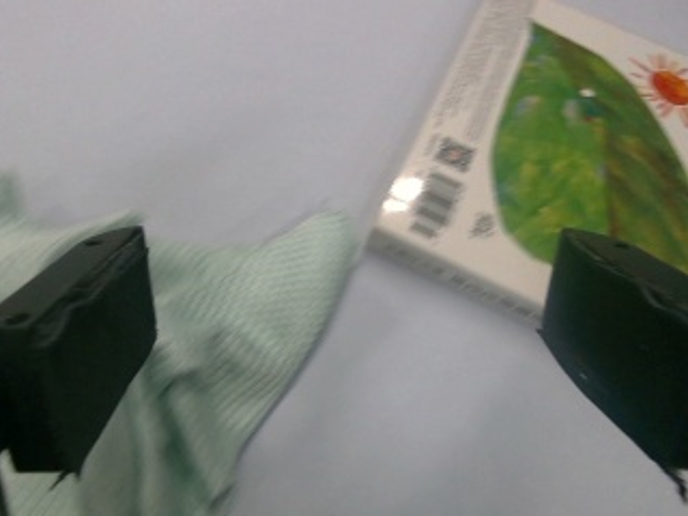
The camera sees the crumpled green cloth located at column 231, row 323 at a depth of 16.9 cm.
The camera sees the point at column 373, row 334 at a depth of 17.6 cm.
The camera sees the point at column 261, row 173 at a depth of 19.7 cm.
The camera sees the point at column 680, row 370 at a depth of 6.9 cm.
